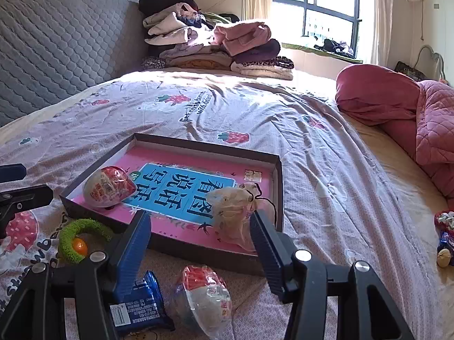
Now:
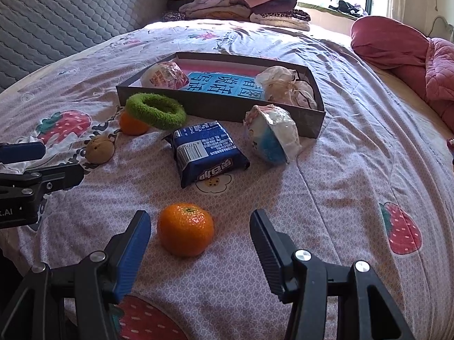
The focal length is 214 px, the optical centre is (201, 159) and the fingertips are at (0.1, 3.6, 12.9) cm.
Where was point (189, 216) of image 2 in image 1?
out of view
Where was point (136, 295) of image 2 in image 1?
out of view
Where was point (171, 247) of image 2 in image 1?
out of view
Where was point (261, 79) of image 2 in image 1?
[212, 201]
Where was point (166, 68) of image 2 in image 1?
[106, 181]
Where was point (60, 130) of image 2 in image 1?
[12, 234]
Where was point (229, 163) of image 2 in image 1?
[154, 326]
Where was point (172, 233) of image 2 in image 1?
out of view
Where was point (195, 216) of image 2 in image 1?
out of view
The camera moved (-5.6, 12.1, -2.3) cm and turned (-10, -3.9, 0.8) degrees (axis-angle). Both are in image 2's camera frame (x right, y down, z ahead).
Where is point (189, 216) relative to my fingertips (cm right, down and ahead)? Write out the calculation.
In image 1: out of view, so can't triangulate
Depth ≈ 14.0 cm
Right of the camera = (x − centre x) × depth / focal length = (189 − 201) × 14.0 / 214 = -0.8 cm
Down from the camera = (y − centre y) × depth / focal length = (216 − 159) × 14.0 / 214 = 3.7 cm
From the fingertips = (right, down, depth) − fingertips = (-0.8, 3.7, 14.0) − (0.1, 3.6, 12.9) = (-0.9, 0.1, 1.1) cm
Would closing now pinch that exact spot? maybe
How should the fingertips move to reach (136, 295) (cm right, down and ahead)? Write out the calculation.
In image 1: out of view, so can't triangulate
Depth ≈ 12.0 cm
Right of the camera ≈ -4.5 cm
Down from the camera ≈ 9.3 cm
From the fingertips = (right, down, depth) − fingertips = (-4.5, 9.3, 12.0) − (0.1, 3.6, 12.9) = (-4.6, 5.7, -0.9) cm
Would closing now pinch that exact spot? no
